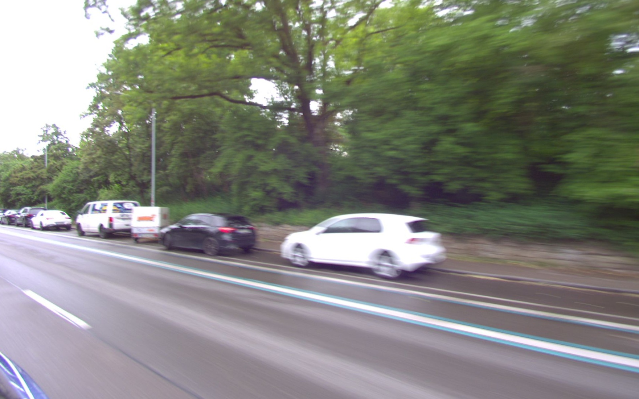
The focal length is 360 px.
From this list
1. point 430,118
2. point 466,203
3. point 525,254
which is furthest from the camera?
point 466,203

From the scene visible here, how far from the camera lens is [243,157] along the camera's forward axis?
1613 cm

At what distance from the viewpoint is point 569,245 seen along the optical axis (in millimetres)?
9483

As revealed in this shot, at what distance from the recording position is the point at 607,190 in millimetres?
8483

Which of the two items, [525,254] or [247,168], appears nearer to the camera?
[525,254]

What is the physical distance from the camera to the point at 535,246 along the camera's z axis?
32.5 ft

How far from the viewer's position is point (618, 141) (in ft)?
28.2

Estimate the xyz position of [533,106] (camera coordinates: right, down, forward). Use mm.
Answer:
(6619, -2817, 11432)

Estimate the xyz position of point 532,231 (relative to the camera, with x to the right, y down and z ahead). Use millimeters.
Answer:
(5716, 846, 9946)

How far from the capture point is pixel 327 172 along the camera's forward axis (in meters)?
18.7

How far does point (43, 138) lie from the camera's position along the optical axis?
48894 mm

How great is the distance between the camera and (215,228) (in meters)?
12.0

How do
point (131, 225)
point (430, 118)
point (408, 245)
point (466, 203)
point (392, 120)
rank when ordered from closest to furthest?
point (408, 245) < point (430, 118) < point (392, 120) < point (466, 203) < point (131, 225)

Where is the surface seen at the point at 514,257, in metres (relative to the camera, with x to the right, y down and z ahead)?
(5.35, 1.54, 10.17)

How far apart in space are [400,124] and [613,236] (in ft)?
20.4

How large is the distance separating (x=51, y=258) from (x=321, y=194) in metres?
11.0

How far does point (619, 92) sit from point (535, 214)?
3687 mm

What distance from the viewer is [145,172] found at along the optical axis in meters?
25.3

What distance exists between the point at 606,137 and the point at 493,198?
4.27 m

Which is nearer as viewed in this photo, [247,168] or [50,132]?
[247,168]

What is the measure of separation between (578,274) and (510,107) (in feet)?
15.0

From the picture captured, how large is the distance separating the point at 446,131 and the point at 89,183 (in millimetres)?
31865

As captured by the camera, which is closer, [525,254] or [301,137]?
[525,254]
